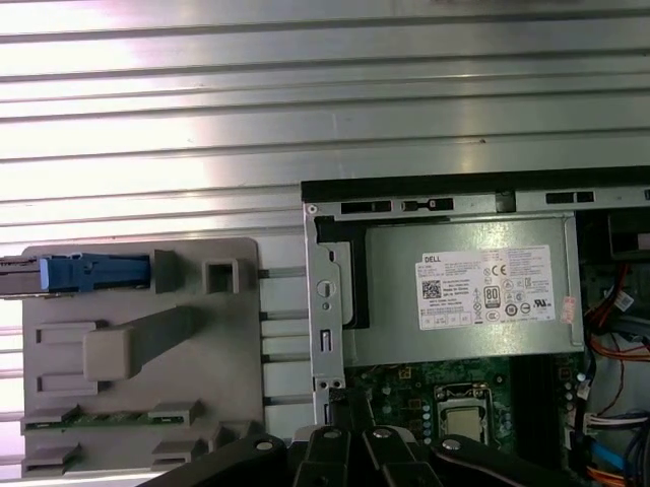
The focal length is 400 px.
### Of pixel 199,126 and the disk at 82,274, which has the smaller depth?
disk at 82,274

### What's the distance from my viewpoint to the holder plate at 204,386 in m? Leave out the unit.
0.369

### Pixel 514,275 closer than pixel 233,317? Reply YES or NO.
YES.

### What's the camera's distance to pixel 308,137 in m? Leave out the unit.
0.385

### Checking: how far is pixel 281,449 from my camera right now in m? Leave out the unit.
0.105

### How far away from the viewer does pixel 173,240 sit in m? Leave out the unit.
0.376

